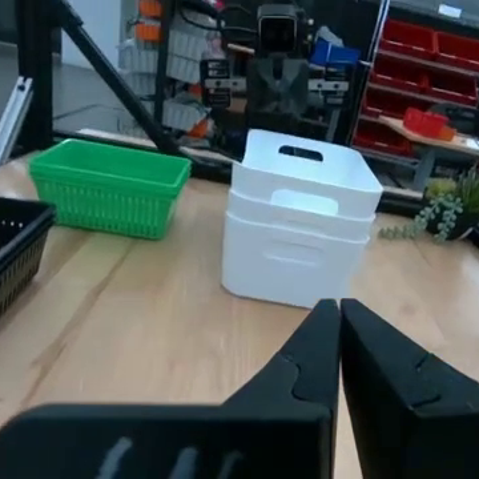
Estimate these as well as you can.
Is the green basket at (x=112, y=185) too wide to fit in the gripper, which opens to 0.2 m? Reply YES or NO.
NO

Does the green basket at (x=112, y=185) have to move left or right to be centred horizontally in the picture?
right

